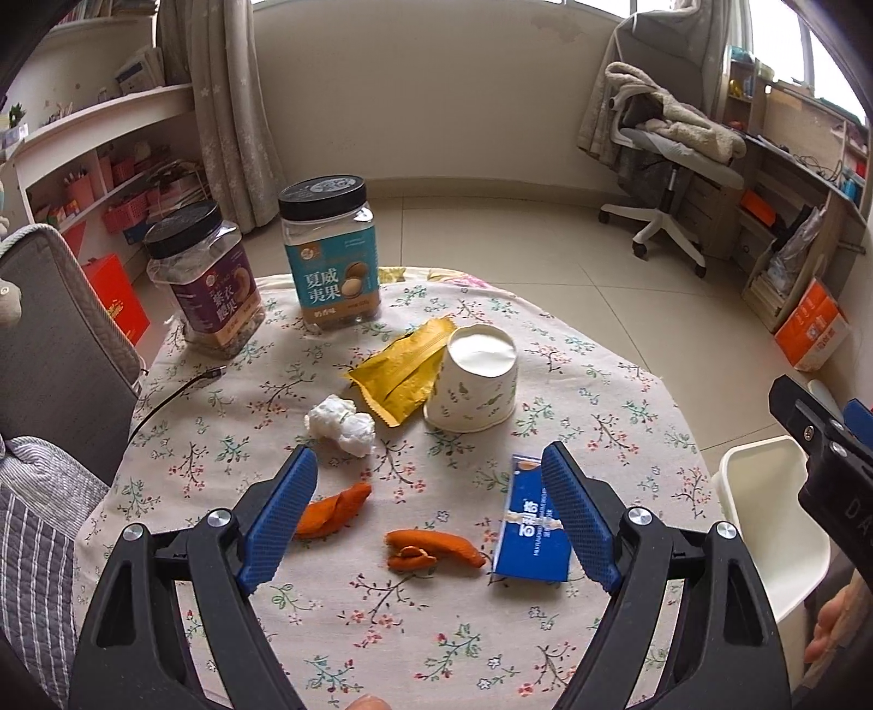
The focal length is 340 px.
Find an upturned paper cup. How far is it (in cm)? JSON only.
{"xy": [475, 380], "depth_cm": 23.6}
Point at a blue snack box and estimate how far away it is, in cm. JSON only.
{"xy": [532, 538], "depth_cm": 20.4}
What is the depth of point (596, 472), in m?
0.255
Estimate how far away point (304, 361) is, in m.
0.339
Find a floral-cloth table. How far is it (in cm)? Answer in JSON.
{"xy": [382, 628], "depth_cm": 17.5}
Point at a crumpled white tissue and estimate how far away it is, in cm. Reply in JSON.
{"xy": [341, 426], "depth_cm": 25.8}
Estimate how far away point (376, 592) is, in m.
0.193
